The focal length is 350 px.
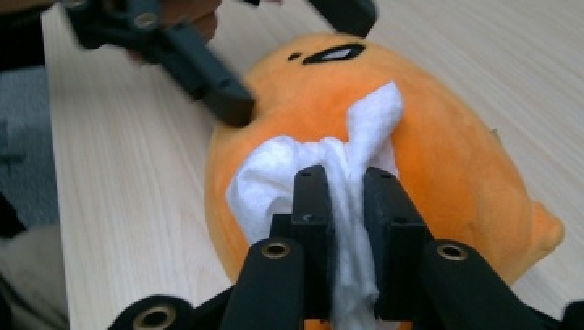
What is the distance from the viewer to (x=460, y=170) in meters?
0.09

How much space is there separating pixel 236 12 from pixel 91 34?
240mm

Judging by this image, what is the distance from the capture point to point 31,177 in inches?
44.15

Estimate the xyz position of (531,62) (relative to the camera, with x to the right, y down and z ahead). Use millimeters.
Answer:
(190, -82, 269)

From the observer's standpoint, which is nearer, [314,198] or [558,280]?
[314,198]

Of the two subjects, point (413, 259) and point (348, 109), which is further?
point (348, 109)

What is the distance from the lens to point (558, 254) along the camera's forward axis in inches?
6.99

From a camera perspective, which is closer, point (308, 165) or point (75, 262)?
point (308, 165)

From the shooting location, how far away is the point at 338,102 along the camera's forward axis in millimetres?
109

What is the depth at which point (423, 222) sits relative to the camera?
0.226 feet

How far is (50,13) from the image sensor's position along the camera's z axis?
36.6 cm

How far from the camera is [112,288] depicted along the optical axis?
18.8 cm

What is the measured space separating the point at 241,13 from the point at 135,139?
16.9cm

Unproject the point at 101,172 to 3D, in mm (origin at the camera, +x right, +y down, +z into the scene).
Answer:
(-125, 5, 236)

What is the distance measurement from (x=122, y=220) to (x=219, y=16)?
221mm

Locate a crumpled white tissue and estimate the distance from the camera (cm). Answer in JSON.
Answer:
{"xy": [288, 169], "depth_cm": 9.2}

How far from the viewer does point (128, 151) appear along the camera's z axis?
24.5cm
